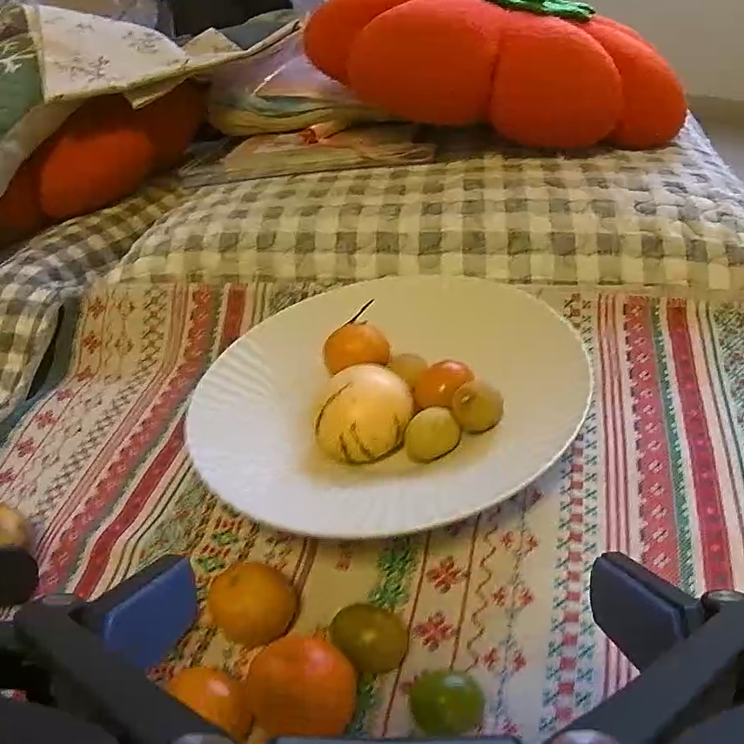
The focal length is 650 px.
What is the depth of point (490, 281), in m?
0.39
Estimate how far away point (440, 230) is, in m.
0.44
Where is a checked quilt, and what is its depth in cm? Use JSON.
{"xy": [442, 229], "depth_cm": 44.2}
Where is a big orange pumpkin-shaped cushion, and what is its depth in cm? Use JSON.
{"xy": [494, 63], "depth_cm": 45.8}
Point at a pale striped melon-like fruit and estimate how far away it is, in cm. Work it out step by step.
Pixel: (364, 412)
Opposite edges: (346, 464), (383, 366)
Span in the image = √((383 - 346)² + (464 - 366)²) = 105 px
True span ≈ 5.4 cm
Depth = focal length · true span / span in the image = 650 · 5.4 / 105 = 33.4 cm
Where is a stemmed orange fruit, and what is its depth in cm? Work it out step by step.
Pixel: (357, 346)
Opposite edges: (322, 355), (380, 331)
Span in the image = √((380 - 322)² + (355 - 331)²) = 63 px
True span ≈ 3.5 cm
Depth = focal length · true span / span in the image = 650 · 3.5 / 63 = 36.1 cm
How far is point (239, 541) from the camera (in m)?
0.32
